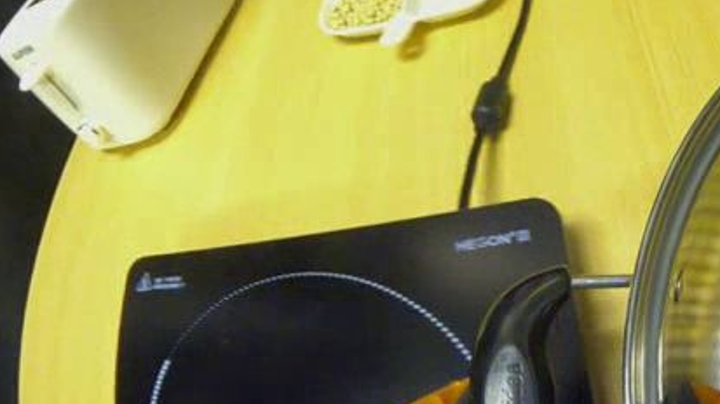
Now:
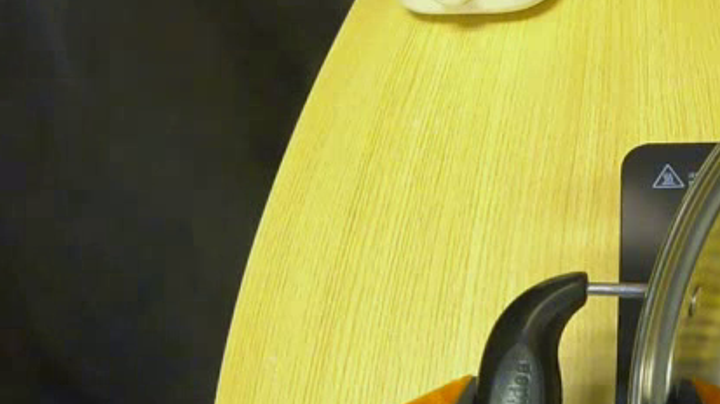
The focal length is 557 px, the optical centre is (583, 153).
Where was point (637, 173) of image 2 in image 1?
[134, 281]
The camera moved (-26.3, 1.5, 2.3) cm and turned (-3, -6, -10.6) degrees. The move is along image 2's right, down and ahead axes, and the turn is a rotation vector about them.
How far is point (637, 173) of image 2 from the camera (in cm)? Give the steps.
In image 1: (134, 281)
Lens distortion: too large to triangulate
Estimated depth: about 24.1 cm
